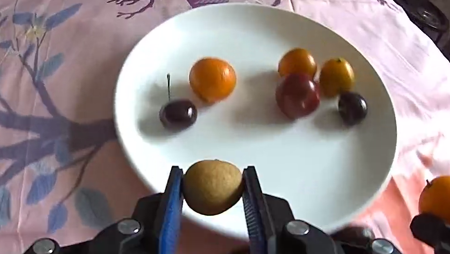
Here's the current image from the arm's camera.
* **3D distance between the dark cherry at pixel (352, 108) and the small tan-brown fruit at pixel (212, 186):** 18.4 centimeters
* **3D distance between the stemmed cherry at pixel (178, 112) and the white plate at pixel (303, 178):** 11.3 centimeters
* **3D distance between the red plum at pixel (297, 95) and the mandarin at pixel (212, 78):** 7.2 centimeters
* **the red plum at pixel (297, 95) breadth:** 3.5 centimeters
* **measured depth of the stemmed cherry at pixel (178, 112):** 22.0 centimeters
